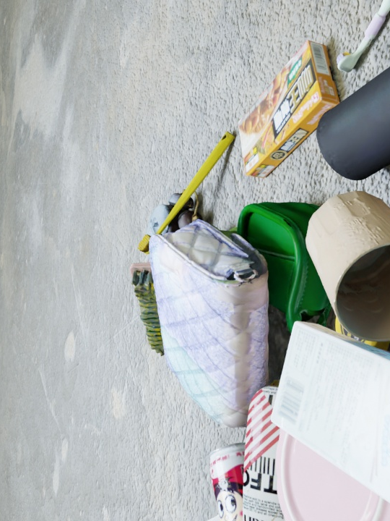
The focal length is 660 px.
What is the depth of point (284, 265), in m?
0.623
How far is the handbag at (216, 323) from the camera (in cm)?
66.3
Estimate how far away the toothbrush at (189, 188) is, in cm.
84.3
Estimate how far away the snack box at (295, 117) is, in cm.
71.5
